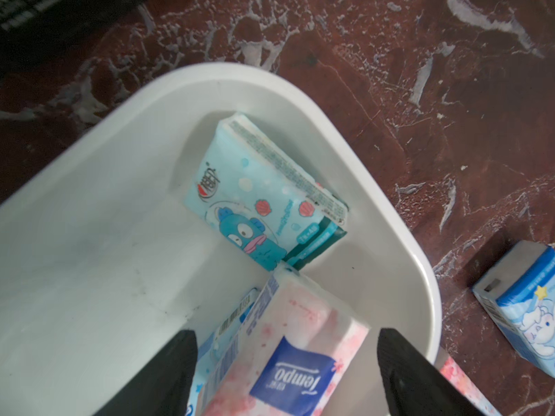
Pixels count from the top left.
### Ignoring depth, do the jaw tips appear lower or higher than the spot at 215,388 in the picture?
higher

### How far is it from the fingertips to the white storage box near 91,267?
12.7cm

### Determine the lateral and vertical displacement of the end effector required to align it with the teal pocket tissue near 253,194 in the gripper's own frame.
left: 1.5cm, up: 4.5cm

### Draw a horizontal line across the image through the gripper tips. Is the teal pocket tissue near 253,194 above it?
yes

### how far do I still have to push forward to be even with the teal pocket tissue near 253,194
3.5cm

